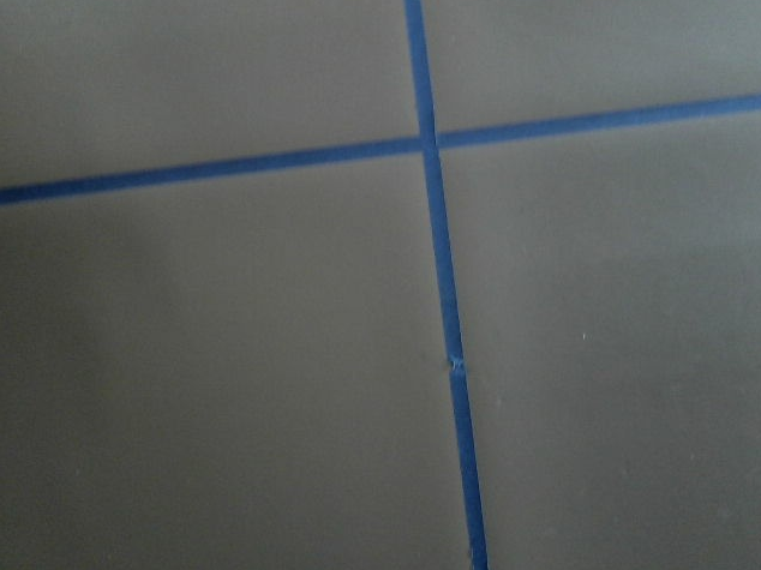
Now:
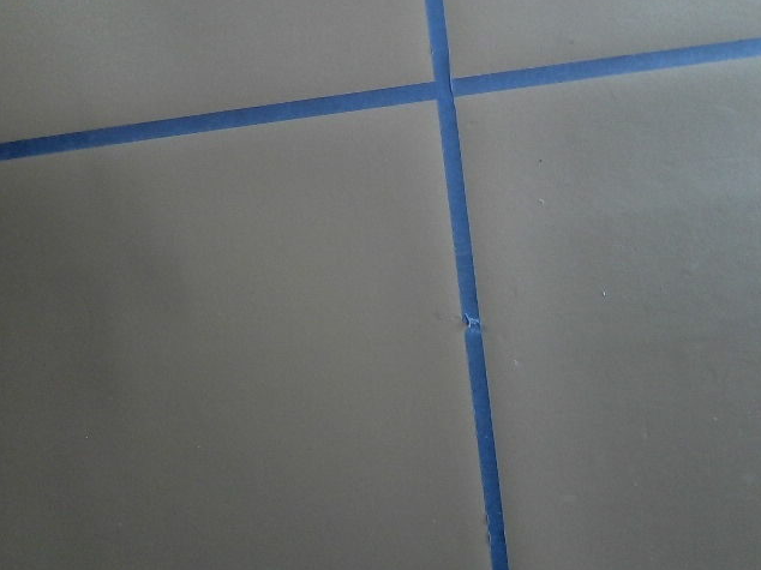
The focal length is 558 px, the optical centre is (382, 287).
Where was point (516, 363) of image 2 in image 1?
[499, 403]
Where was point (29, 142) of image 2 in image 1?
[26, 189]
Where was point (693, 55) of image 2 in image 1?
[667, 111]
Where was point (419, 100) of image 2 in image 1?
[405, 152]
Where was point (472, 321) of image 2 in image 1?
[456, 362]
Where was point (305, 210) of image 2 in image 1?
[295, 256]
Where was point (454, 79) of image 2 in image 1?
[438, 134]
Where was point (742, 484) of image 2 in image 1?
[715, 519]
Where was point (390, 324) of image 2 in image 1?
[378, 366]
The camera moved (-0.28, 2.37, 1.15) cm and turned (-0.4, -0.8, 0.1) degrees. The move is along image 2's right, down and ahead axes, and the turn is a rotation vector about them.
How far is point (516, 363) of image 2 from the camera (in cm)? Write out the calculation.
Same point in image 1: (499, 403)
Lens distortion: small
Without the rotation = (499, 403) rotated by (0.4, 0.8, -0.1) degrees = (507, 399)
Shift in y = 399 - 363 = 36 px
Pixels from centre = 399 - 287 = 112 px
Depth = (focal length · move down - pixels from centre · move ahead) / shift = (558 · 2.37 - 112 · 1.15) / 36 = (1322.46 - 128.8) / 36 = 1193.66 / 36 = 33.2 cm
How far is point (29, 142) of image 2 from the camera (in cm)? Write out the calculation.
Same point in image 1: (26, 189)
Lens distortion: small
Without the rotation = (26, 189) rotated by (0.4, 0.8, -0.1) degrees = (36, 186)
Shift in y = 186 - 142 = 44 px
Pixels from centre = 186 - 287 = -101 px
Depth = (focal length · move down - pixels from centre · move ahead) / shift = (558 · 2.37 - (-101) · 1.15) / 44 = (1322.46 - (-116.15)) / 44 = 1438.61 / 44 = 32.7 cm
